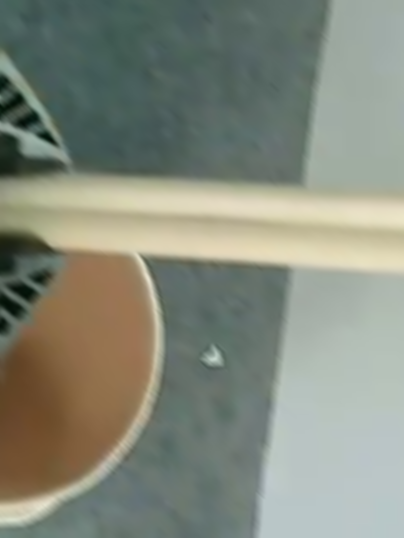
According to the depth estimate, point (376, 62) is 48.2 centimeters from the camera.
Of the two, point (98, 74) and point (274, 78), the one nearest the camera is point (98, 74).
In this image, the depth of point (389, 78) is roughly 47.0 centimeters.
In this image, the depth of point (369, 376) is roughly 41.3 centimeters.
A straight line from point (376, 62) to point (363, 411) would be 21.3 centimeters long.
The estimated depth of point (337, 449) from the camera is 41.4 centimeters.
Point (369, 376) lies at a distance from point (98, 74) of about 21.0 centimeters.
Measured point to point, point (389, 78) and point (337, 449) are 21.7 centimeters apart.
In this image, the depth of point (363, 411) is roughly 40.9 centimeters.
